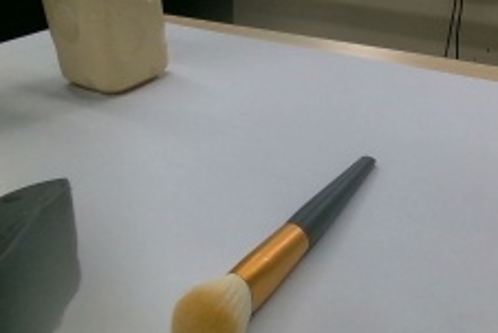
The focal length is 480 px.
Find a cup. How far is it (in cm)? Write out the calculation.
Location: (102, 3)
Opposite edges: (49, 30), (162, 12)
Span in pixels = sqrt((162 - 49)^2 + (30 - 12)^2) = 114 px
Real span ≈ 9.9 cm
Distance from the camera = focal length * real span / span in pixels = 480 * 9.9 / 114 = 41.7 cm
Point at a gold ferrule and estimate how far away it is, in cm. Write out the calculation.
Location: (267, 263)
Opposite edges: (256, 249), (284, 277)
Span in pixels = sqrt((284 - 256)^2 + (277 - 249)^2) = 40 px
Real span ≈ 1.8 cm
Distance from the camera = focal length * real span / span in pixels = 480 * 1.8 / 40 = 21.6 cm
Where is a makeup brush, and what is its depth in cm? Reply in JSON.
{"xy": [217, 307], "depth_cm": 17.8}
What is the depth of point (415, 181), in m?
0.29
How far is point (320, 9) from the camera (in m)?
1.62
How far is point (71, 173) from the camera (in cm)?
31.2
